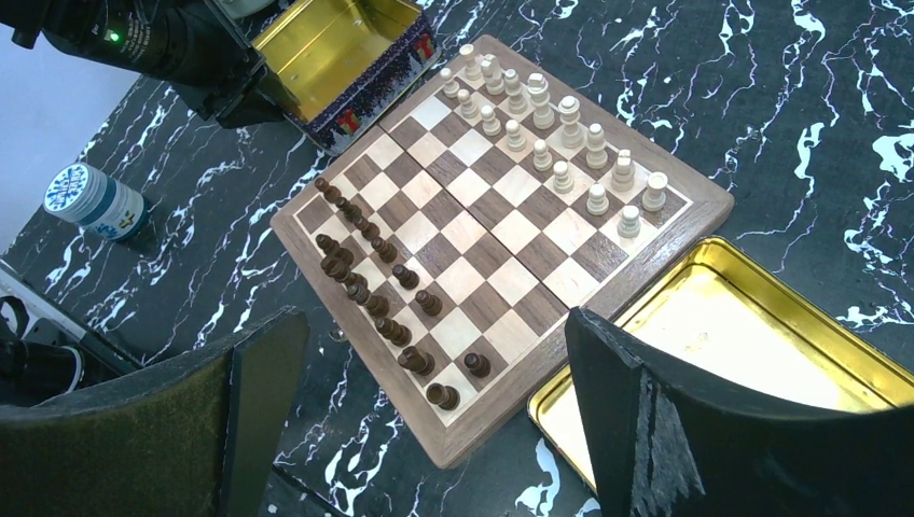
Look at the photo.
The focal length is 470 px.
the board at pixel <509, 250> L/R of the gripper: Right
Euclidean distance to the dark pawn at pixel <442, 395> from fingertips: 17.5cm
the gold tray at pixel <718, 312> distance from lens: 32.5cm
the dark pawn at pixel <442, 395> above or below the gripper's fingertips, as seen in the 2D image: Below
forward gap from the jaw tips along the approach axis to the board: 16.1cm
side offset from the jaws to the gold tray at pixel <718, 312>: Right: 19.1cm
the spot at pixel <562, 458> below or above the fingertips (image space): Below
